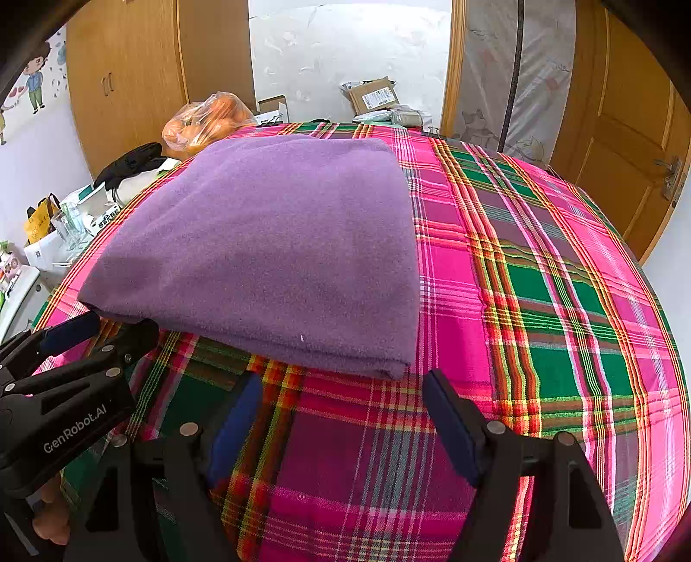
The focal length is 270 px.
<question>The surface at [453, 484]: more than 200 millimetres from the lens or not? Yes or no?</question>
<answer>no</answer>
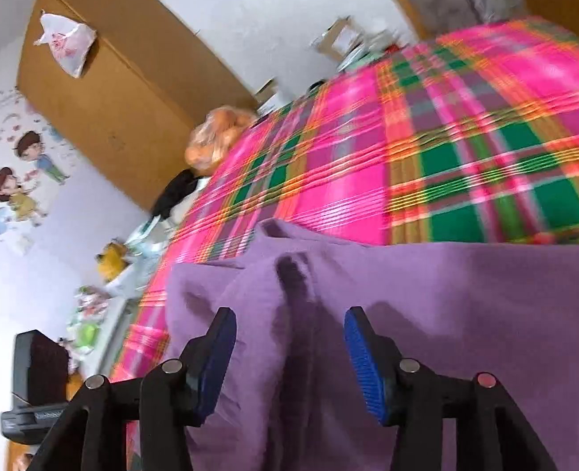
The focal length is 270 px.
<question>The surface at [75, 184]: more than 2000 millimetres from the lens or not? Yes or no?</question>
<answer>no</answer>
